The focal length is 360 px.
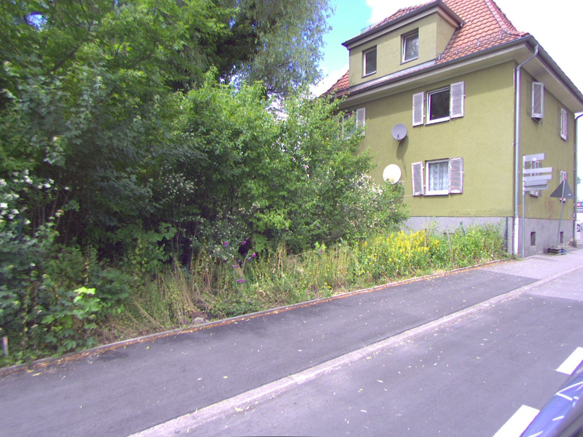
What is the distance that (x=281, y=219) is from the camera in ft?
21.0

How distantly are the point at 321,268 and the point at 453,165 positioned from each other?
31.1 ft

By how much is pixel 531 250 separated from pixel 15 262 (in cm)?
1520

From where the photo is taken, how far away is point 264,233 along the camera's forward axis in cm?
782

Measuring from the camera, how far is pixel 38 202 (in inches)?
151

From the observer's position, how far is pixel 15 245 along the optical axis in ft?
11.2

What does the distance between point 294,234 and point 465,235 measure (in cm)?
633

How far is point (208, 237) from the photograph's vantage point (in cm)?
621

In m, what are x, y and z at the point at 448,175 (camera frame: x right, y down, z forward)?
(6.11, -1.62, 14.35)

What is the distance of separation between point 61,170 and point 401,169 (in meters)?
13.2

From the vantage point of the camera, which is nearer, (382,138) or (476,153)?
(476,153)

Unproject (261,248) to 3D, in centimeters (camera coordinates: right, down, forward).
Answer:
(-60, 58, 717)

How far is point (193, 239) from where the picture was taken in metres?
7.03

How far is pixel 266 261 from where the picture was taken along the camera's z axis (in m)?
7.03

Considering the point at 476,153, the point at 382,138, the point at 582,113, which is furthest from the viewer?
the point at 582,113

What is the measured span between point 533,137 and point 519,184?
8.13 ft

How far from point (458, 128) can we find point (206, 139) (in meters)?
11.0

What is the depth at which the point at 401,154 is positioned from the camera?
50.8 ft

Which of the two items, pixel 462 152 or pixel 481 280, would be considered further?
pixel 462 152

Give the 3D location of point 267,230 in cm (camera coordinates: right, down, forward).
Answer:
(-51, 24, 740)

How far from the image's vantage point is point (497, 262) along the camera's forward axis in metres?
11.1

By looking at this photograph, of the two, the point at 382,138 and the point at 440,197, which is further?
the point at 382,138

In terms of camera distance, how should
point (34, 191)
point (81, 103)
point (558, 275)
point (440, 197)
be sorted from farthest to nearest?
point (440, 197) → point (558, 275) → point (34, 191) → point (81, 103)
